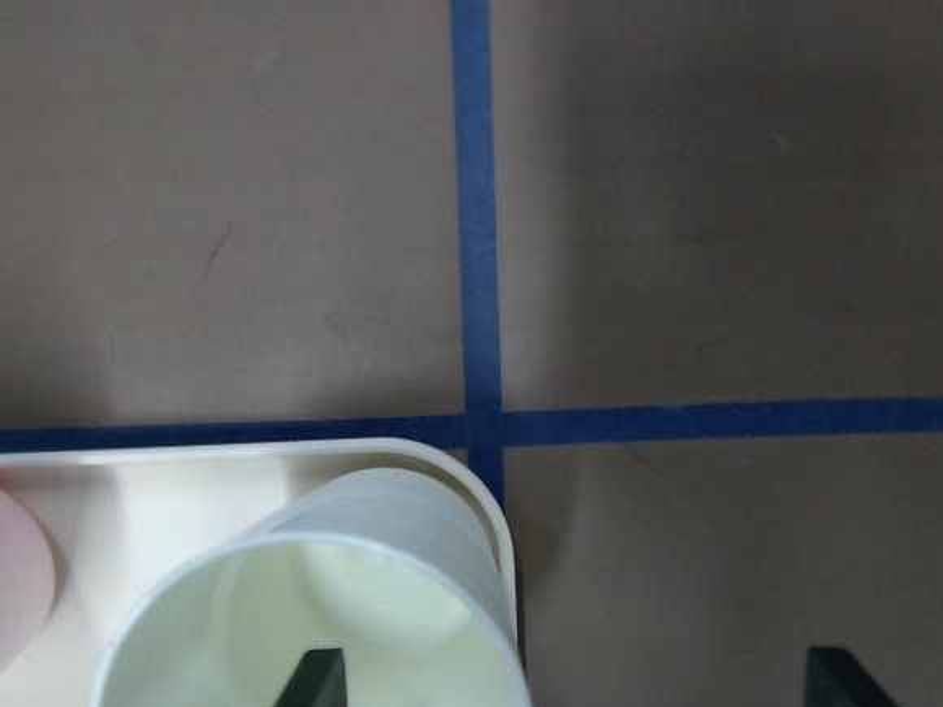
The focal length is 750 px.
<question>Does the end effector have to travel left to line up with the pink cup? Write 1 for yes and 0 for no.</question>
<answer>1</answer>
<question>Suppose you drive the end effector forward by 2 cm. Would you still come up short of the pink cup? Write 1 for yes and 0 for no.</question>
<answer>1</answer>
